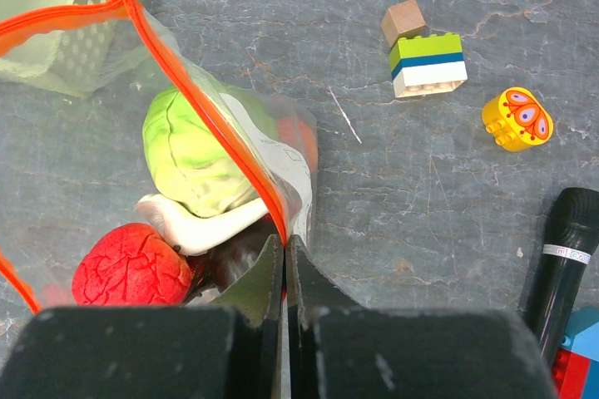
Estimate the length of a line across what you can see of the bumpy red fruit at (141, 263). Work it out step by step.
Physical span ≈ 6.1 cm
Endpoints: (80, 263), (186, 263)
Span in pixels = 186 − 80 = 106 px
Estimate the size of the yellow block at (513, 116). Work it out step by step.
Physical span ≈ 6.0 cm
Endpoints: (497, 96), (535, 145)
Span in pixels = √((535 − 497)² + (145 − 96)²) = 62 px
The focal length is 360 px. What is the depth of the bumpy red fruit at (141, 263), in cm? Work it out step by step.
Distance from the camera = focal length × physical span / span in pixels = 360 × 6.1 / 106 = 20.7 cm
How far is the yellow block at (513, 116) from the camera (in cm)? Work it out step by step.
Distance from the camera = focal length × physical span / span in pixels = 360 × 6.0 / 62 = 34.8 cm
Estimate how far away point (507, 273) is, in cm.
36.7
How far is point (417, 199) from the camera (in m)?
0.373
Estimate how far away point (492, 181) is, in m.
0.377
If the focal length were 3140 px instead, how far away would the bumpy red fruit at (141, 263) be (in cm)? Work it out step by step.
Distance from the camera = focal length × physical span / span in pixels = 3140 × 6.1 / 106 = 180.7 cm
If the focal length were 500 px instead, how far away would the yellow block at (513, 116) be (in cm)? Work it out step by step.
Distance from the camera = focal length × physical span / span in pixels = 500 × 6.0 / 62 = 48.4 cm
